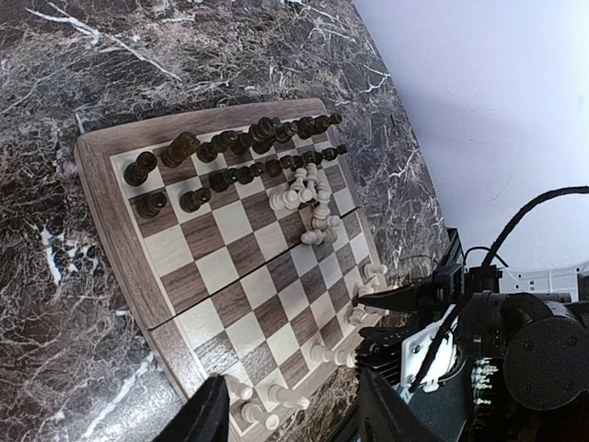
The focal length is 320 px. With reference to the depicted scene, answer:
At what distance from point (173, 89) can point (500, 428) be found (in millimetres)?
1132

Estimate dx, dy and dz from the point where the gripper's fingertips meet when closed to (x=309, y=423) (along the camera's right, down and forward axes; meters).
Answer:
(0.024, 0.171, 0.213)

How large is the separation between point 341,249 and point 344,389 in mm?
178

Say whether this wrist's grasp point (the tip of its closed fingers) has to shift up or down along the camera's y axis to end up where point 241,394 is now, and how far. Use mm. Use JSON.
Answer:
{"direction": "down", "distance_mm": 70}

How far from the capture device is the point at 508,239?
2.107ft

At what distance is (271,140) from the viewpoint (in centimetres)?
27.4

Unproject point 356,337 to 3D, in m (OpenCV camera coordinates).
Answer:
(0.081, 0.133, 0.343)

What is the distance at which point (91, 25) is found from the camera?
209 mm

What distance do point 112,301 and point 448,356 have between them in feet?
0.828

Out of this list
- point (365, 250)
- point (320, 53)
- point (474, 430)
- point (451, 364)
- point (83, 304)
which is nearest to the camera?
point (83, 304)

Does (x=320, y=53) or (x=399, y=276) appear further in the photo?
(x=399, y=276)

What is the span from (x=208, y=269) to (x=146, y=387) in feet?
0.350

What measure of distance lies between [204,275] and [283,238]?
88mm

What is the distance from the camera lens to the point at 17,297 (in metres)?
0.154

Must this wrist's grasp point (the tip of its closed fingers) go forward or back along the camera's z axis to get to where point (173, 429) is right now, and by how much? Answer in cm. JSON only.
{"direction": "back", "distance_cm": 3.2}

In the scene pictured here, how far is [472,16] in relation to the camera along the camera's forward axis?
19.77 inches

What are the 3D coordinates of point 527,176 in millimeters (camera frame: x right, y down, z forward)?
(544, -104, 564)

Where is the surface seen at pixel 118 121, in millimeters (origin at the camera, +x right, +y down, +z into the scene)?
(-137, -83, 224)

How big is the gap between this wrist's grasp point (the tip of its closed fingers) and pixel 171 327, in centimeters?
14.1

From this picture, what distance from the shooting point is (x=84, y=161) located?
181 mm

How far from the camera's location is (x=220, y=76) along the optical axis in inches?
11.93

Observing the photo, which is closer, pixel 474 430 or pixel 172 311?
pixel 172 311

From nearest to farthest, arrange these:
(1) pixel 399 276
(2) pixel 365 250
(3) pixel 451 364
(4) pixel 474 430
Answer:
(3) pixel 451 364 < (2) pixel 365 250 < (1) pixel 399 276 < (4) pixel 474 430

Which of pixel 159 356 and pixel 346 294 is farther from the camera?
pixel 346 294

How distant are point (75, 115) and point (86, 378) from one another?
0.196 metres

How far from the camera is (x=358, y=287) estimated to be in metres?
0.358

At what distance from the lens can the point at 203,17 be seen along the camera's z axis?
29.8cm
